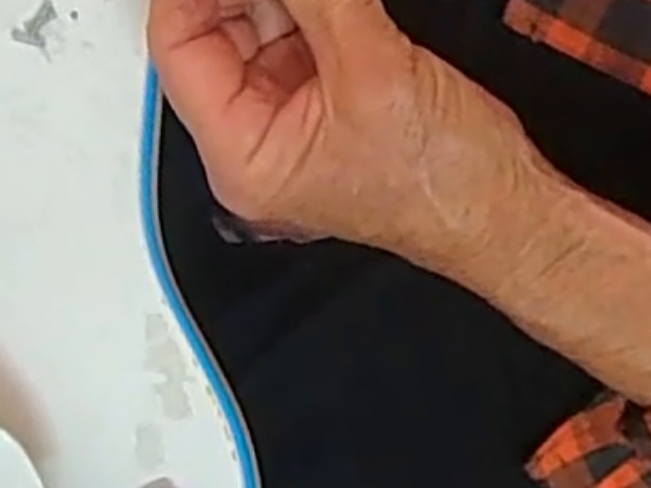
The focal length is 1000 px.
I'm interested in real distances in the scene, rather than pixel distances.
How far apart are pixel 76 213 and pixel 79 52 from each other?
5.2 cm

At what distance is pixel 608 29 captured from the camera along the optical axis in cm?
41.5

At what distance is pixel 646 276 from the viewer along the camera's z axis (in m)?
0.295

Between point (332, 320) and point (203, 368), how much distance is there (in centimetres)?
12.9

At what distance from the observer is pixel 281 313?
16.78 inches

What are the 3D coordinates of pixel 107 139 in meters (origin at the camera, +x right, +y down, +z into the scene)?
(-0.068, -0.033, 0.309)

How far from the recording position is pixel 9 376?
30.1cm

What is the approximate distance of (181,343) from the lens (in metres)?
0.302

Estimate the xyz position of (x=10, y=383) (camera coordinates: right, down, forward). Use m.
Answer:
(-0.095, 0.042, 0.301)

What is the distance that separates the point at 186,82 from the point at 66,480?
0.123 metres

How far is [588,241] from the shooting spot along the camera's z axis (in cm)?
28.8

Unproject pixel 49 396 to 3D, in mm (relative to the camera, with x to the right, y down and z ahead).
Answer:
(-83, 46, 300)

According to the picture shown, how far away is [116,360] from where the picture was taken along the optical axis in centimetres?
30.1

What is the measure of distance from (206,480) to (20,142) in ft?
0.389

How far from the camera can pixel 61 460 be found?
297 millimetres

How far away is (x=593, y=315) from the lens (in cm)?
28.9

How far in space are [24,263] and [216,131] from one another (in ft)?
0.273
